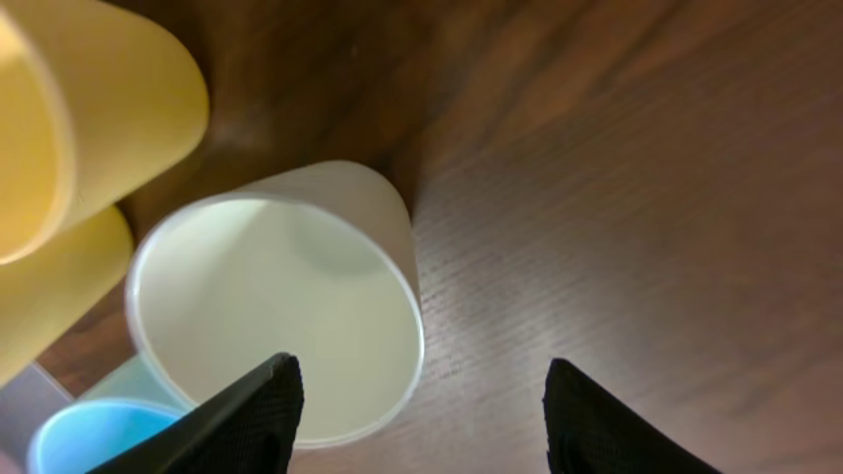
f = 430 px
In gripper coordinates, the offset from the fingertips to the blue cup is 103 mm to the left, 42 mm down and 25 mm forward.
